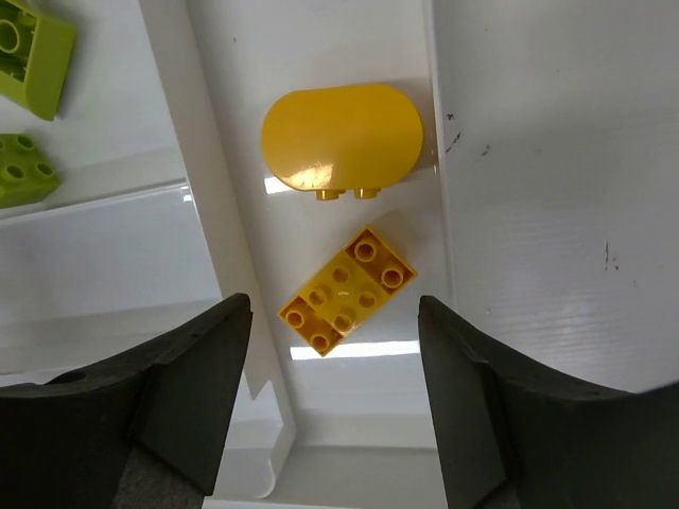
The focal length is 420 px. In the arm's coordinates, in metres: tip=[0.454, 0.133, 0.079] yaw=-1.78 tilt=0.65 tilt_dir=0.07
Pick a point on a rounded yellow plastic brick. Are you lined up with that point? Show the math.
Rounded yellow plastic brick: pixel (335, 140)
Going straight down, the gripper lands at: (354, 273)
Offset right in the image: about -0.005 m
Offset up in the image: about 0.057 m
Image right, in the arm's axes = (cos(yaw), sin(yaw)) = (cos(-1.78), sin(-1.78)) = (-0.208, -0.978)
Image up, in the arm's axes = (-sin(yaw), cos(yaw)) = (0.978, -0.208)
Move = offset right * image right + offset up * image up = -0.005 * (-0.208, -0.978) + 0.057 * (0.978, -0.208) = (0.057, -0.007) m
New position = tip + move = (0.454, 0.133) + (0.057, -0.007) = (0.511, 0.126) m
Length of the move = sqrt(0.057^2 + (-0.007)^2) = 0.057 m
Lined up (within 0.02 m)? 0.057 >= 0.02, so no
